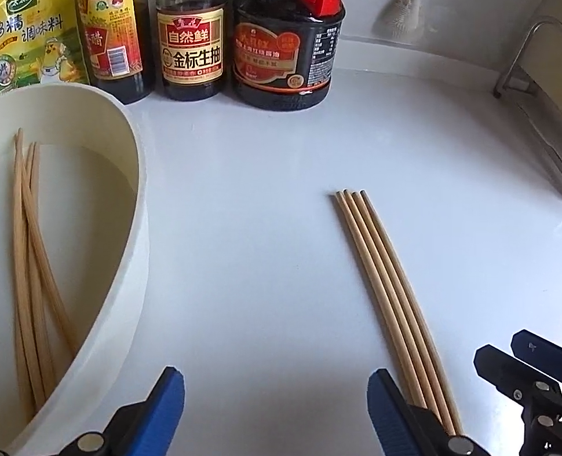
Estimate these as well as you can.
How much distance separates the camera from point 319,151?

about 305 millimetres

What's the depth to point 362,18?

about 365 millimetres

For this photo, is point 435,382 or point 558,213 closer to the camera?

point 435,382

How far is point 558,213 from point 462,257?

about 186 millimetres

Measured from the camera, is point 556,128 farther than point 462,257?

yes

